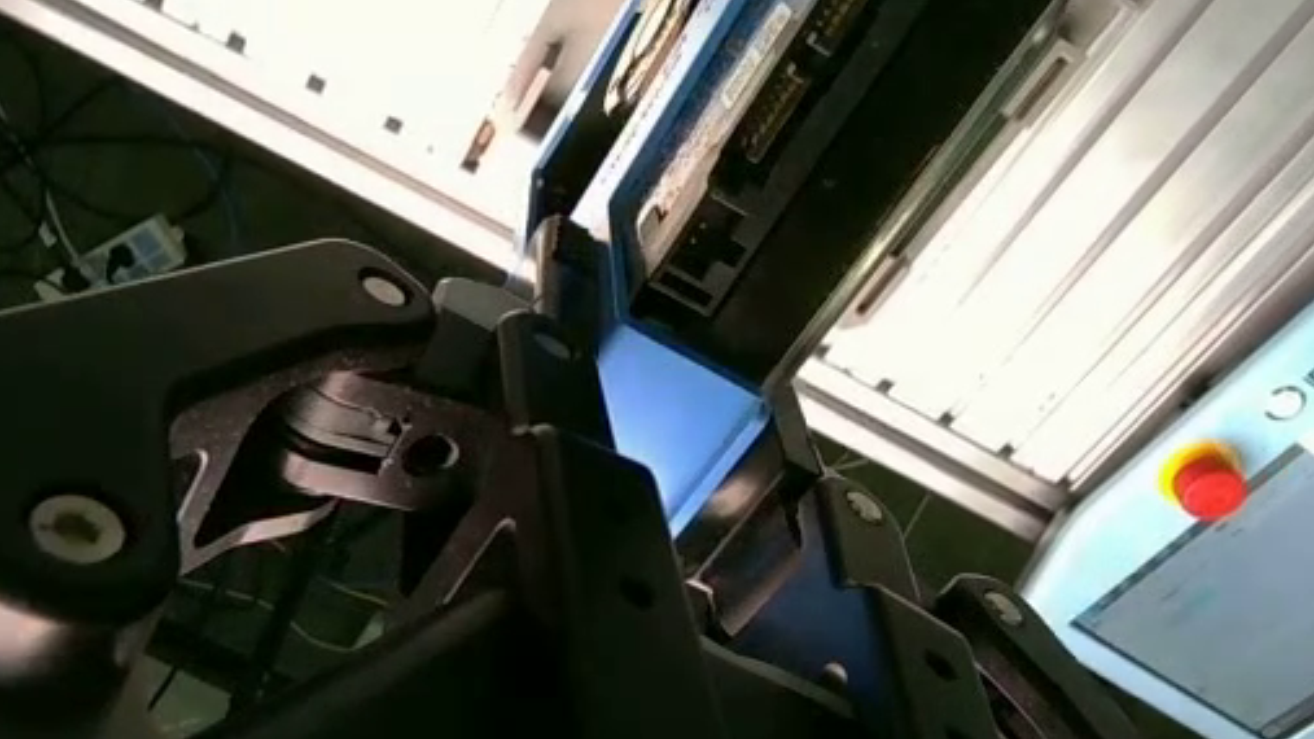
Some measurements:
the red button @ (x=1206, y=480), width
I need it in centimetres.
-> 3.2 cm
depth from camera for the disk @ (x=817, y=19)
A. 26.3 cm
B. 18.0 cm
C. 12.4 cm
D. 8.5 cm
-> C. 12.4 cm
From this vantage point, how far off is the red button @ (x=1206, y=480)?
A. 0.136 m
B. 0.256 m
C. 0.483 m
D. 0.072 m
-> C. 0.483 m
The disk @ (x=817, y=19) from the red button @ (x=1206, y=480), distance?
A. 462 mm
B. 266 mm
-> A. 462 mm
